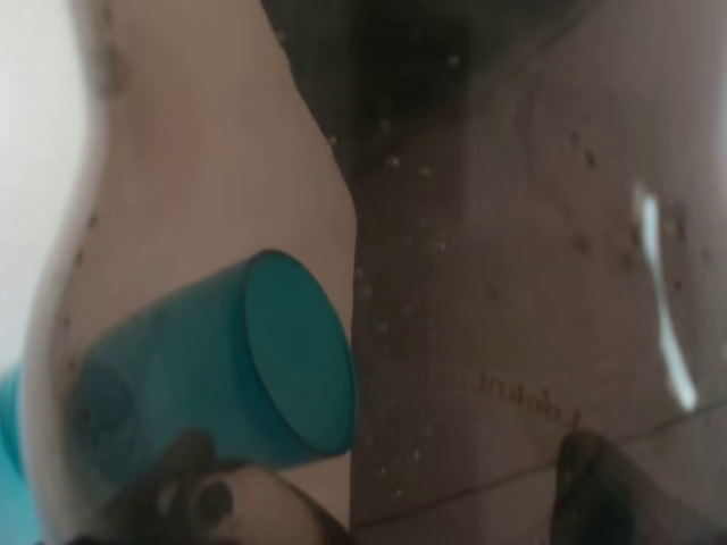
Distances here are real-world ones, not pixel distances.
range the spot at (x=60, y=154) to the spot at (x=55, y=23):
0.059 m
the spot at (x=55, y=23) distance from viewpoint:
0.289 m
the spot at (x=60, y=154) z distance from camera:
0.276 m
camera range to the spot at (x=70, y=84):
0.285 m
